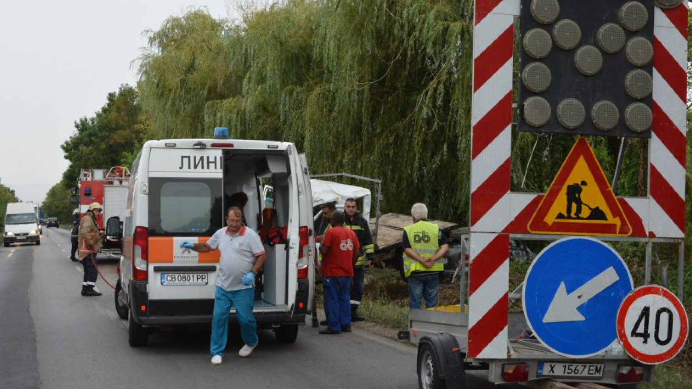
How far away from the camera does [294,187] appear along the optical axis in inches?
381

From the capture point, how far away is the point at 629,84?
5639 millimetres

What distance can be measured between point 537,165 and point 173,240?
351 inches

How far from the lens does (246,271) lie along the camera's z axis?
357 inches

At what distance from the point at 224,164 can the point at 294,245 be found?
72.5 inches

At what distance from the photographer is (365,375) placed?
8308 mm

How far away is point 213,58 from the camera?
24929mm

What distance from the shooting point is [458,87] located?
625 inches

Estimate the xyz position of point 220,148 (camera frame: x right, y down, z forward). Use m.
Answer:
(-1.46, -0.54, 9.69)

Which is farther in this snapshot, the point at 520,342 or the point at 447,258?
the point at 447,258

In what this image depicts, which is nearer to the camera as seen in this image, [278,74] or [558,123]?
[558,123]

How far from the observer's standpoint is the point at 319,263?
39.8ft

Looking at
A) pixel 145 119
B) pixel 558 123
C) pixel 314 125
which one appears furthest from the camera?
pixel 145 119

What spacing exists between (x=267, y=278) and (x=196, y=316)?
152 centimetres

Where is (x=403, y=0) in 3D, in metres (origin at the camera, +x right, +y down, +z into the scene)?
(1.16, -3.94, 16.89)

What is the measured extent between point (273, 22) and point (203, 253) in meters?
12.9

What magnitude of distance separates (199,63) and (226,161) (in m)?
14.6

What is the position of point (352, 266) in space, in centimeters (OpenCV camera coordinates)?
(9, 97, 1132)

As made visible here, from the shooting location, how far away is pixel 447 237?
1705 cm

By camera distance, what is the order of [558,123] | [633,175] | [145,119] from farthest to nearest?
1. [145,119]
2. [633,175]
3. [558,123]

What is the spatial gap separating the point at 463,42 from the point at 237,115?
304 inches

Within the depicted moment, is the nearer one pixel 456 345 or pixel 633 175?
pixel 456 345

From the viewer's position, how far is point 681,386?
7346 mm
